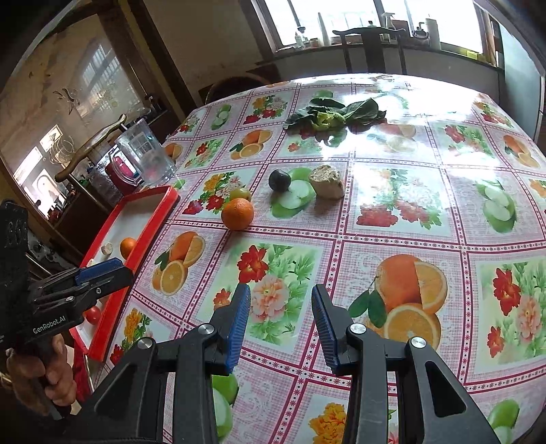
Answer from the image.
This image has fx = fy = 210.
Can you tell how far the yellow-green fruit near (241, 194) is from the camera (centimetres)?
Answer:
24.2 centimetres
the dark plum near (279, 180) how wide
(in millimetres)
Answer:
27 millimetres
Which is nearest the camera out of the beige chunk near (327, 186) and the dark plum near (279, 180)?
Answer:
The beige chunk
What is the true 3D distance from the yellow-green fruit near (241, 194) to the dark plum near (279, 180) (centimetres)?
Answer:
4.8 centimetres
